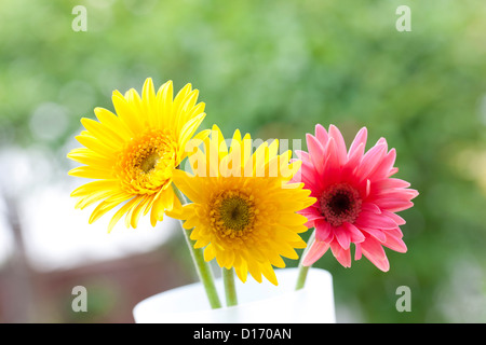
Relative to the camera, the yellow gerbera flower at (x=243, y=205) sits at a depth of 49 centimetres.
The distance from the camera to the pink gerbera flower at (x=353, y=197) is 51 centimetres.
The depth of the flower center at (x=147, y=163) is 51 centimetres.
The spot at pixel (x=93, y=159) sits 51 centimetres from the camera.
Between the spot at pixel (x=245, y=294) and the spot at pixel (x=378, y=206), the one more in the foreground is the spot at pixel (x=378, y=206).
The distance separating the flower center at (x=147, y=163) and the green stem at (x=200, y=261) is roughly 7 centimetres.
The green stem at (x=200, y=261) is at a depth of 52 centimetres.
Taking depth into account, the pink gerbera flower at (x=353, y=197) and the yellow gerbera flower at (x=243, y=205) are 7 centimetres apart.
